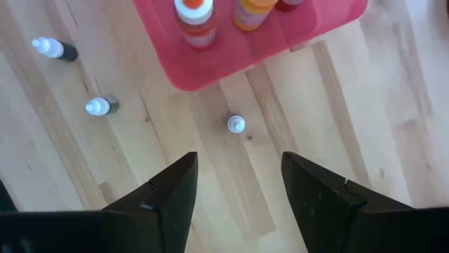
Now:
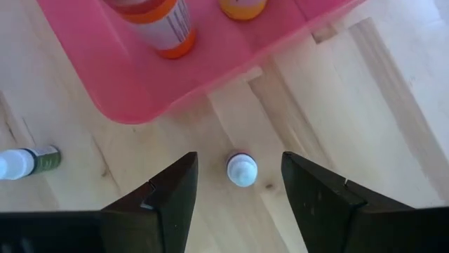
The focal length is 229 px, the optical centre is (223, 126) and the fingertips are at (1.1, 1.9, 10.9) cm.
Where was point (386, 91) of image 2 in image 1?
[327, 86]
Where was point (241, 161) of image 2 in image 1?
[237, 118]
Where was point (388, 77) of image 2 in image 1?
[329, 78]
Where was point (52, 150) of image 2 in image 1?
[115, 100]
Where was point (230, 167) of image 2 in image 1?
[230, 120]
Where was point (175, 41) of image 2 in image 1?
[206, 44]
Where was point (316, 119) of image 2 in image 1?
[284, 100]
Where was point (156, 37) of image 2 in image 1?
[198, 42]
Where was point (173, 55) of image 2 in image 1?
[202, 50]
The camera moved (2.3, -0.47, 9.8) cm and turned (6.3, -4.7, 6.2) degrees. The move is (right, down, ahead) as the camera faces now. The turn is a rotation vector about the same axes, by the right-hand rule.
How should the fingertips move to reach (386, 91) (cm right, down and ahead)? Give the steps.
In image 1: (327, 86)
Lens distortion: small
Corrected for the turn = (327, 86) rotated by (-6.3, 4.7, -6.2) degrees = (345, 98)
Shift in x = 345 - 386 = -41 px
Pixels from centre = 345 - 223 = 122 px
Depth = (focal length * move right - pixels from centre * move ahead) / shift = (229 * 2.3 - 122 * 9.8) / (-41) = (526.7 - 1195.6) / (-41) = -668.9 / (-41) = 16.3 cm
Right of the camera ~ 11.7 cm
Down from the camera ~ -2.6 cm
From the fingertips = (right, down, depth) - fingertips = (11.7, -2.6, 16.3) - (1.1, 1.9, 10.9) = (10.6, -4.5, 5.4) cm
Between the fingers? no
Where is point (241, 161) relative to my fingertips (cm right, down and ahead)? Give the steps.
In image 1: (237, 118)
Lens distortion: small
Corrected for the turn = (237, 118) rotated by (-6.3, 4.7, -6.2) degrees = (256, 141)
Shift in y = 141 - 161 = -20 px
Pixels from centre = 141 - 126 = 15 px
Depth = (focal length * move down - pixels from centre * move ahead) / shift = (229 * (-0.47) - 15 * 9.8) / (-20) = (-107.63 - 147) / (-20) = -254.63 / (-20) = 12.7 cm
Right of the camera = (x - centre x) * depth / focal length = (241 - 223) * 12.7 / 229 = 1.0 cm
Down from the camera = (y - centre y) * depth / focal length = (161 - 126) * 12.7 / 229 = 1.9 cm
From the fingertips = (right, down, depth) - fingertips = (1.0, 1.9, 12.7) - (1.1, 1.9, 10.9) = (-0.1, 0.0, 1.8) cm
Between the fingers? no
